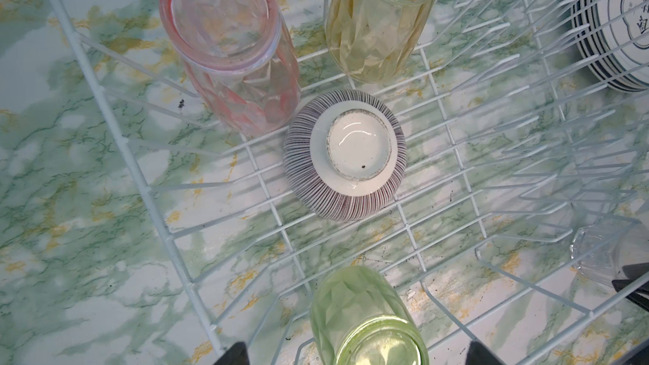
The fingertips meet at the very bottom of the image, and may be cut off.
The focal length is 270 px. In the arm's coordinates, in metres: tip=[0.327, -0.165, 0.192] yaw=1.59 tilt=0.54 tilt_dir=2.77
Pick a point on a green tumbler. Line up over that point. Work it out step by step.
Green tumbler: at (369, 341)
Going straight down, the gripper lands at: (313, 263)
Offset right in the image ≈ 0.026 m
Offset up in the image ≈ -0.028 m
Image right, in the arm's axes = (cos(yaw), sin(yaw)) = (cos(1.59), sin(1.59)) = (-0.019, 1.000)
Image up, in the arm's axes = (-sin(yaw), cos(yaw)) = (-1.000, -0.019)
Move = offset right × image right + offset up × image up = 0.026 × (-0.019, 1.000) + (-0.028) × (-1.000, -0.019) = (0.028, 0.027) m
Goal = tip + move = (0.327, -0.165) + (0.028, 0.027) = (0.355, -0.138) m
Distance to move = √(0.028² + 0.027²) = 0.039 m
Lined up before the move (within 0.02 m)? 0.039 ≥ 0.02, so no
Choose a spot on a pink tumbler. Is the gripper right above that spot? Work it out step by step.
Pink tumbler: at (224, 25)
Going straight down, the gripper lands at: (313, 263)
Offset right in the image ≈ -0.058 m
Offset up in the image ≈ 0.144 m
Image right, in the arm's axes = (cos(yaw), sin(yaw)) = (cos(1.59), sin(1.59)) = (-0.019, 1.000)
Image up, in the arm's axes = (-sin(yaw), cos(yaw)) = (-1.000, -0.019)
Move = offset right × image right + offset up × image up = -0.058 × (-0.019, 1.000) + 0.144 × (-1.000, -0.019) = (-0.143, -0.061) m
Goal = tip + move = (0.327, -0.165) + (-0.143, -0.061) = (0.184, -0.226) m
Distance to move = √((-0.143)² + (-0.061)²) = 0.155 m
Lined up (within 0.02 m)? 0.155 ≥ 0.02, so no
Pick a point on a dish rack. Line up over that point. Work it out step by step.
Dish rack: at (540, 152)
Going straight down, the gripper lands at: (313, 263)
Offset right in the image ≈ 0.279 m
Offset up in the image ≈ 0.117 m
Image right, in the arm's axes = (cos(yaw), sin(yaw)) = (cos(1.59), sin(1.59)) = (-0.019, 1.000)
Image up, in the arm's axes = (-sin(yaw), cos(yaw)) = (-1.000, -0.019)
Move = offset right × image right + offset up × image up = 0.279 × (-0.019, 1.000) + 0.117 × (-1.000, -0.019) = (-0.122, 0.277) m
Goal = tip + move = (0.327, -0.165) + (-0.122, 0.277) = (0.205, 0.112) m
Distance to move = √((-0.122)² + 0.277²) = 0.303 m
Lined up before the move (within 0.02 m)? 0.303 ≥ 0.02, so no
